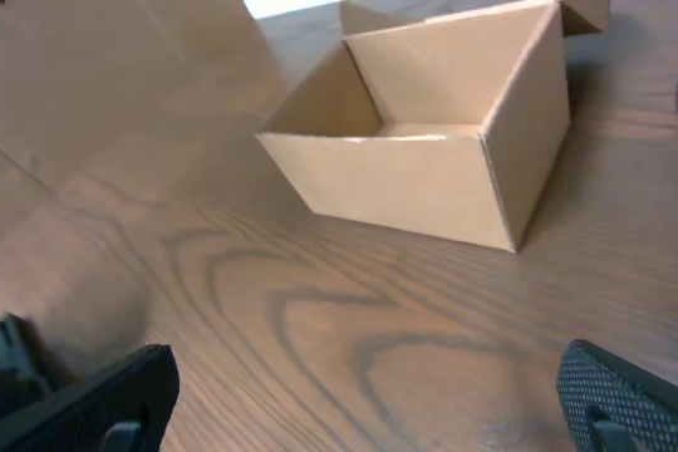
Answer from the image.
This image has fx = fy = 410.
Does the box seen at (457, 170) appear on the left or right relative to the tool tip? Use a full sentence.
Answer:
Aligning the TCP with the box requires a shift to the right.
Where is the box vertically relative to where my hand is pointing, in the wrist camera image in cm? Use a full sentence.
Answer:
Seen from the wrist camera, the box sits off the gripper axis vertically, at 0.5 cm up.
Range to the box in cm? Tell me briefly.
Answer:
The box lies at roughly 22.5 cm from the camera.
